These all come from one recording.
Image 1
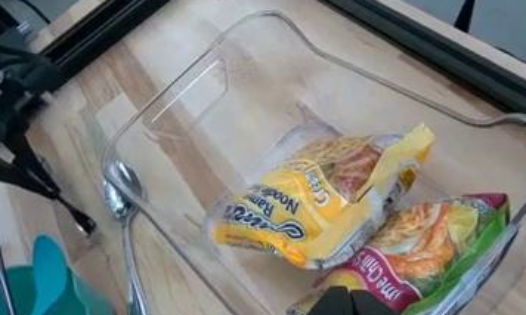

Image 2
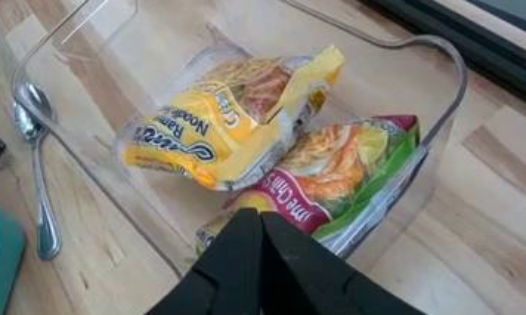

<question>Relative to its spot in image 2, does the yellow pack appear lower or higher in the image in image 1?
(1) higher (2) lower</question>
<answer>(2)</answer>
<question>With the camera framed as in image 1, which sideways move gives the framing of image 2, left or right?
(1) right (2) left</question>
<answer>(1)</answer>
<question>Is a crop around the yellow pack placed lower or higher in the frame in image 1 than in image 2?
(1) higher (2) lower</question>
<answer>(2)</answer>
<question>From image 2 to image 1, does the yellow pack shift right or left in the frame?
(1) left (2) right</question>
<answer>(2)</answer>
